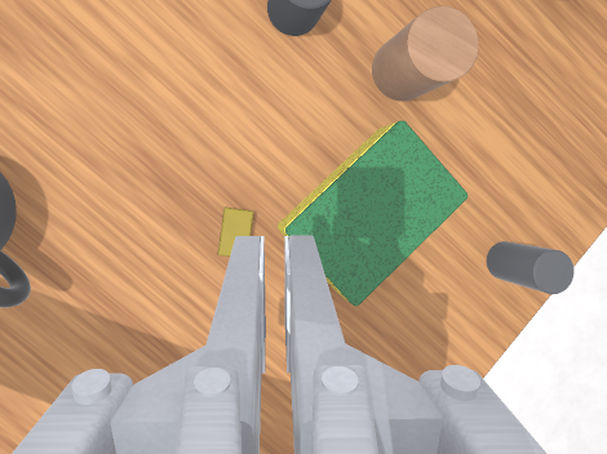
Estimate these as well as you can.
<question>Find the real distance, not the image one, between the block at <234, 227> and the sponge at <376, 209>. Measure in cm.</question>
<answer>8.8 centimeters</answer>
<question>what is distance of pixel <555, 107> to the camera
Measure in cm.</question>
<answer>35.1 centimeters</answer>
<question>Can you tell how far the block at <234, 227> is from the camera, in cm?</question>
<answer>30.0 centimeters</answer>
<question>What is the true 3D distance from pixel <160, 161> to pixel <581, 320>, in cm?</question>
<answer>137.5 centimeters</answer>
